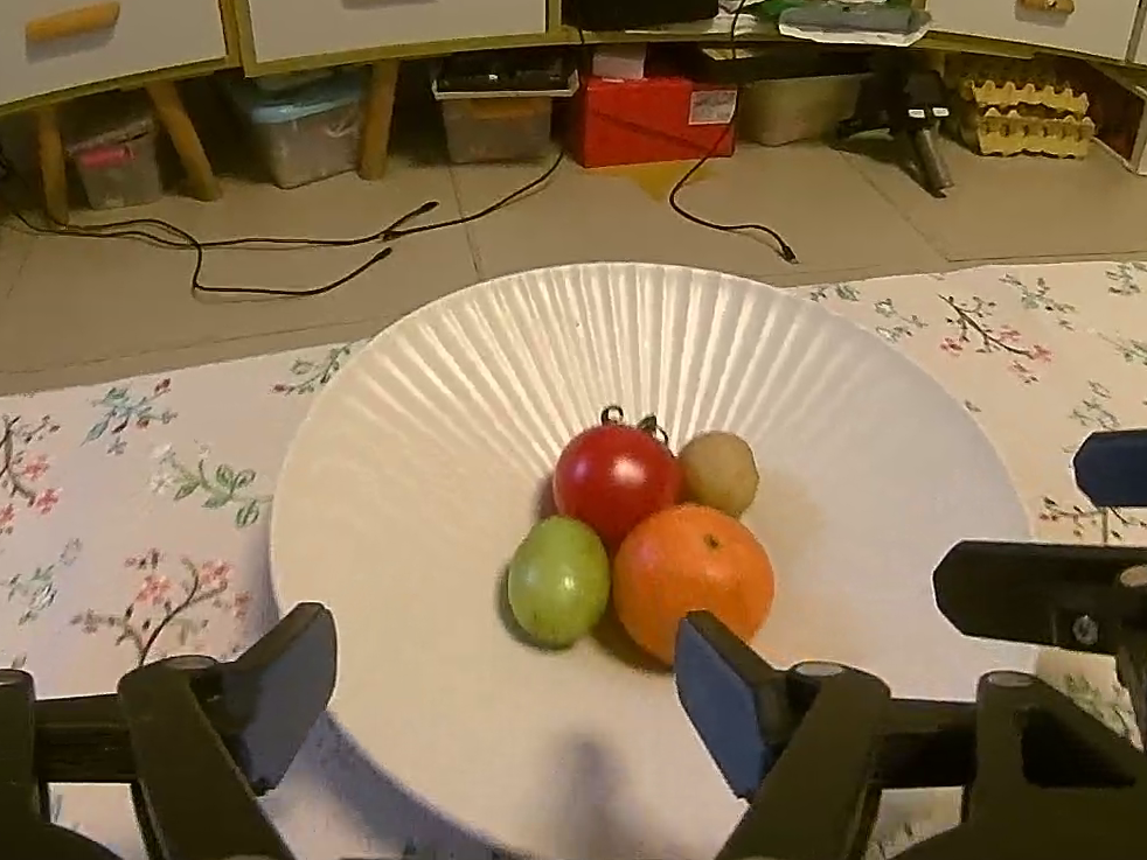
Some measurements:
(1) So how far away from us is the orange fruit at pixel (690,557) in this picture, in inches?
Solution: About 8.3 inches.
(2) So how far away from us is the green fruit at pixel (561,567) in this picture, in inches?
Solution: About 8.6 inches.
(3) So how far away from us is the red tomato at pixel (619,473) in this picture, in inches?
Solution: About 9.3 inches.
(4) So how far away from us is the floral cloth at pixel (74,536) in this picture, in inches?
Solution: About 10.3 inches.
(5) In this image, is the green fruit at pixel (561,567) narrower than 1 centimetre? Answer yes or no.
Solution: no
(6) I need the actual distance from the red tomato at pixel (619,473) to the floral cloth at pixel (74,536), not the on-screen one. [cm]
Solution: About 17.7 centimetres apart.
